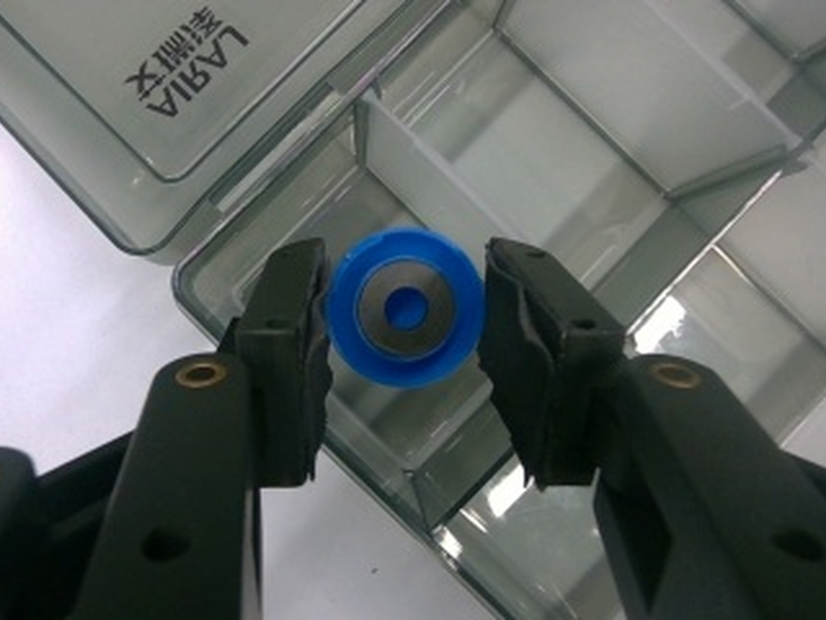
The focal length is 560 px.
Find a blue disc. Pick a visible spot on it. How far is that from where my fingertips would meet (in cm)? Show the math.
Where the fingertips would meet: at (394, 285), depth ~ 10.8 cm
Blue disc: at (409, 249), depth ~ 9.5 cm
Ahead = object depth - fingertip depth = 9.5 - 10.8 = -1.3 cm
Right of the fingertips ~ 0.2 cm
Down from the fingertips ~ -0.6 cm
Distance = sqrt(ahead**2 + right**2 + down**2) = sqrt((-1.3)**2 + 0.2**2 + (-0.6)**2) = 1.4 cm
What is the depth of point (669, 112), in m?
0.119
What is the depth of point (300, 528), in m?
0.138
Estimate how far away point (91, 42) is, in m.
0.128
